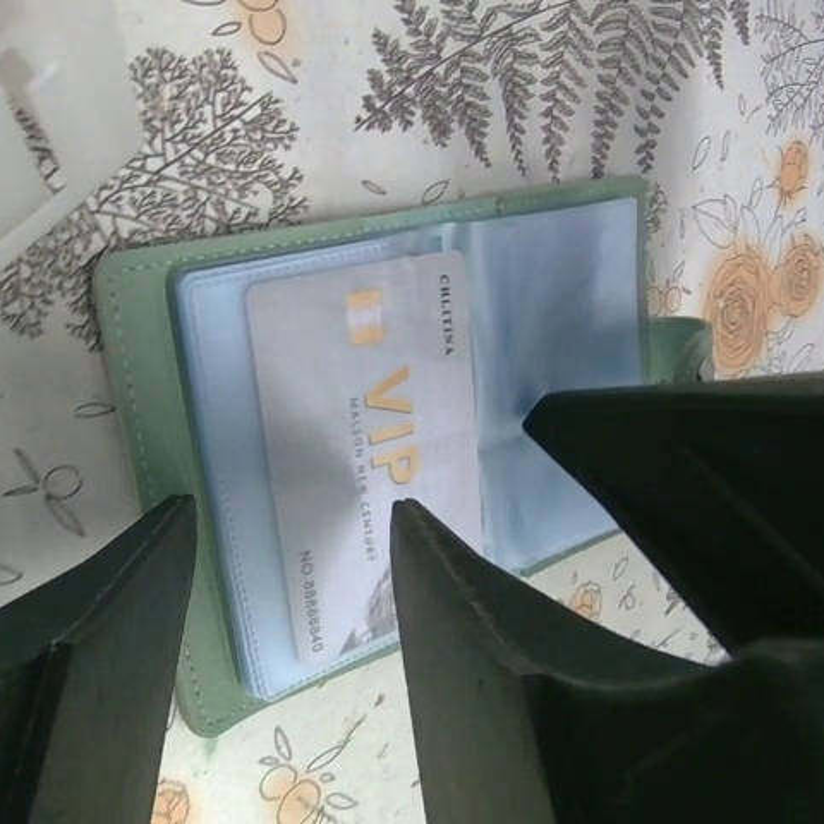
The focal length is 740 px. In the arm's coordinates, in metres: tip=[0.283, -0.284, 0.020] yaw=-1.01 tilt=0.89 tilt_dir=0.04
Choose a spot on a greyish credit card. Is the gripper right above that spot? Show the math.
Greyish credit card: pixel (357, 330)
Going straight down, the gripper lands at: (277, 505)
Error right in the picture ≈ 0.019 m
Error up in the picture ≈ 0.036 m
Picture right, in the arm's axes = (cos(yaw), sin(yaw)) = (cos(-1.01), sin(-1.01)) = (0.532, -0.847)
Picture up, in the arm's axes = (-sin(yaw), cos(yaw)) = (0.847, 0.532)
Move = error right × picture right + error up × picture up = 0.019 × (0.532, -0.847) + 0.036 × (0.847, 0.532) = (0.041, 0.003) m
Target = tip + move = (0.283, -0.284) + (0.041, 0.003) = (0.324, -0.281) m
Distance to move = √(0.041² + 0.003²) = 0.041 m
Lined up (within 0.02 m)? 0.041 ≥ 0.02, so no
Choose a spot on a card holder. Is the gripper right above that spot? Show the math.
Card holder: pixel (141, 318)
Going straight down, the gripper lands at: (277, 505)
Error right in the picture ≈ -0.025 m
Error up in the picture ≈ 0.038 m
Picture right, in the arm's axes = (cos(yaw), sin(yaw)) = (cos(-1.01), sin(-1.01)) = (0.532, -0.847)
Picture up, in the arm's axes = (-sin(yaw), cos(yaw)) = (0.847, 0.532)
Move = error right × picture right + error up × picture up = -0.025 × (0.532, -0.847) + 0.038 × (0.847, 0.532) = (0.019, 0.041) m
Target = tip + move = (0.283, -0.284) + (0.019, 0.041) = (0.302, -0.243) m
Distance to move = √(0.019² + 0.041²) = 0.045 m
Lined up (within 0.02 m)? 0.045 ≥ 0.02, so no
